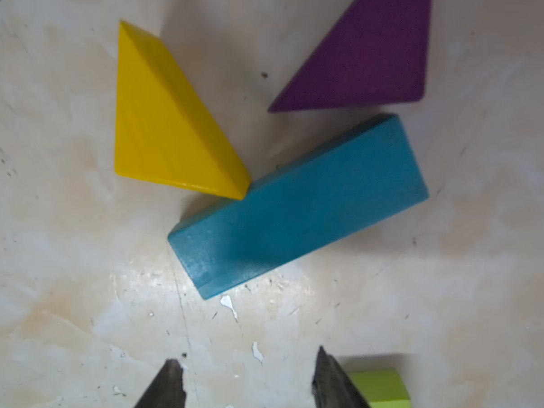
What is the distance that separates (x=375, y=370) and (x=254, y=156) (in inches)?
4.23

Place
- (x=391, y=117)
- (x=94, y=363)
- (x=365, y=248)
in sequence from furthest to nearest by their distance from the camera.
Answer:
1. (x=94, y=363)
2. (x=365, y=248)
3. (x=391, y=117)

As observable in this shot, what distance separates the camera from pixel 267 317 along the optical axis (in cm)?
13.9

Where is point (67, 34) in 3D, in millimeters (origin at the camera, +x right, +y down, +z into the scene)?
(-78, -60, 109)

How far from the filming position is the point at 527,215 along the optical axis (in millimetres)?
123

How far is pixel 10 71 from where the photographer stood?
0.370ft

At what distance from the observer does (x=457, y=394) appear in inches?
5.75

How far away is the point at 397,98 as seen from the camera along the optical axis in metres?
0.086

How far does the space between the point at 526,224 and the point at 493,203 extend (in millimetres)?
16

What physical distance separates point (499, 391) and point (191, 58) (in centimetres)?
18.8

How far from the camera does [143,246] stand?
0.131 metres

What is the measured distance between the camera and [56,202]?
0.417ft

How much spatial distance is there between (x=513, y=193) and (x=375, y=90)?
0.247ft

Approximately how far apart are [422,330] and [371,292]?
0.029 meters

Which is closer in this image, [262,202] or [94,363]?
[262,202]

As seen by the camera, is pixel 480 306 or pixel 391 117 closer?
pixel 391 117

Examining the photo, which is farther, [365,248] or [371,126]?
[365,248]

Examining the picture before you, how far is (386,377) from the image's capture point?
0.457ft

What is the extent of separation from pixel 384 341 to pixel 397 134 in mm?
88

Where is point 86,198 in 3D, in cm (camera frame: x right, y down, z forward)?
(-8.1, -0.2, 12.6)

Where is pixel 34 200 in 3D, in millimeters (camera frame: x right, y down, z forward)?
(-106, -1, 127)

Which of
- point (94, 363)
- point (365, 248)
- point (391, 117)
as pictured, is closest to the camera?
point (391, 117)

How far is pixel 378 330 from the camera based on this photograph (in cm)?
13.8
